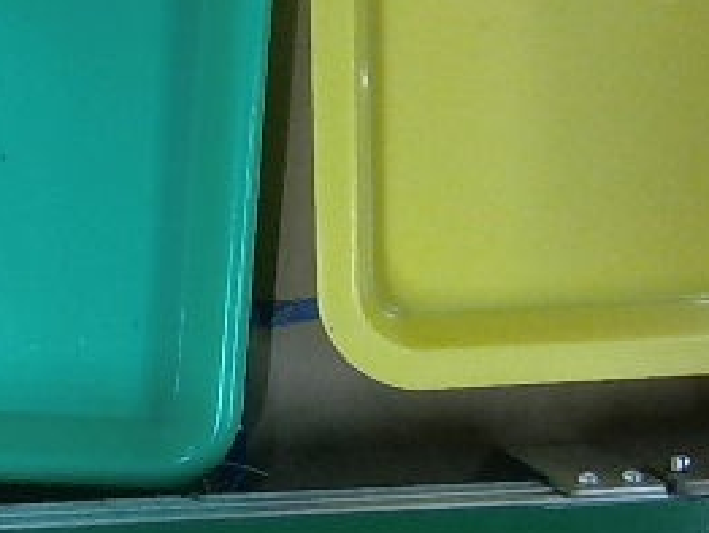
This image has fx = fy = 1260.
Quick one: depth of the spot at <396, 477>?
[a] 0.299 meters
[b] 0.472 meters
[b] 0.472 meters
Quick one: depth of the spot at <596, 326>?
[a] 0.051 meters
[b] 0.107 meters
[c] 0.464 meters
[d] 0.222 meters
[c] 0.464 meters
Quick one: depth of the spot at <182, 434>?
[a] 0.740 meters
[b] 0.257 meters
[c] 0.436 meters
[c] 0.436 meters
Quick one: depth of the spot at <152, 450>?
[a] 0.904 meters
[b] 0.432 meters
[b] 0.432 meters
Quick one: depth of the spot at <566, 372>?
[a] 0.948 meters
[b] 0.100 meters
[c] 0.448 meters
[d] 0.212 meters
[c] 0.448 meters
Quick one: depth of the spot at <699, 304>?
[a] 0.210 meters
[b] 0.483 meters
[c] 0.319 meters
[b] 0.483 meters
